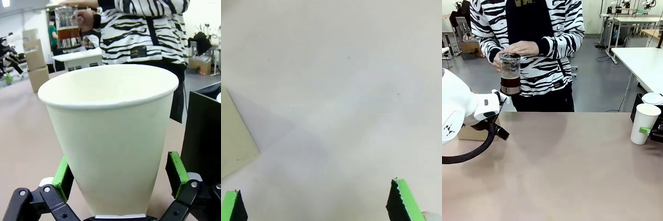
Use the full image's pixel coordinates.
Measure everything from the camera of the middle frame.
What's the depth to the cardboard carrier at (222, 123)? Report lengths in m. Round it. I'd say 0.18 m.
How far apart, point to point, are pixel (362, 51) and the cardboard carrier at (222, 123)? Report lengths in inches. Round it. Roughly 6 in.
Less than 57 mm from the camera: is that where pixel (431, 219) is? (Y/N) N.
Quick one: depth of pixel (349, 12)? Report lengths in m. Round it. 0.25 m, roughly.
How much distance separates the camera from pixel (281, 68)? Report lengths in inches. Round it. Close to 10 in.
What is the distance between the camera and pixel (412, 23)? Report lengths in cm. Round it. Looks like 25 cm.
